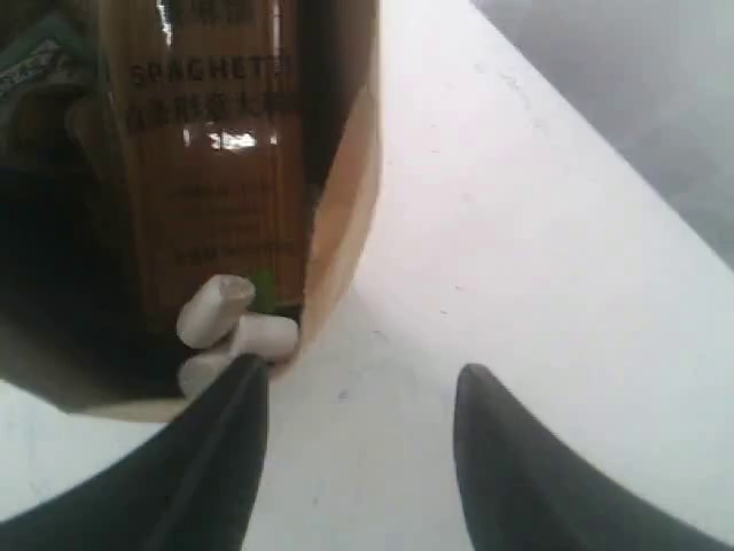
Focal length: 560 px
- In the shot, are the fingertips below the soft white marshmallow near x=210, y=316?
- yes
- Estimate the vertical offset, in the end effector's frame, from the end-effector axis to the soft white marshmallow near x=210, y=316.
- down: 1.7 in
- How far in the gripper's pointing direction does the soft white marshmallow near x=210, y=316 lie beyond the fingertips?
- 4.8 in
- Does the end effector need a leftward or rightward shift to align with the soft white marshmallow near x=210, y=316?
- left
